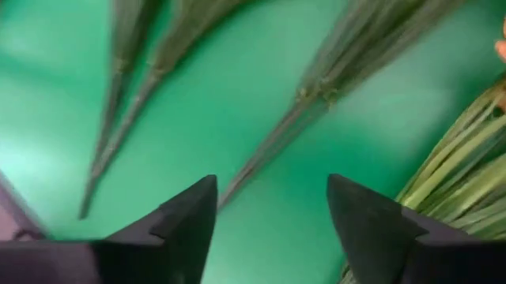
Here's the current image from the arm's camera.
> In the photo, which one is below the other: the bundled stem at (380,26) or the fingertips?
the fingertips
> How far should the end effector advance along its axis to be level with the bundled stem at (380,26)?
57 millimetres
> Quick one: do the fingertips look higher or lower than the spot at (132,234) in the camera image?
higher
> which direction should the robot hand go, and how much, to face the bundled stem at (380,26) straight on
60 millimetres to the right / 66 millimetres up
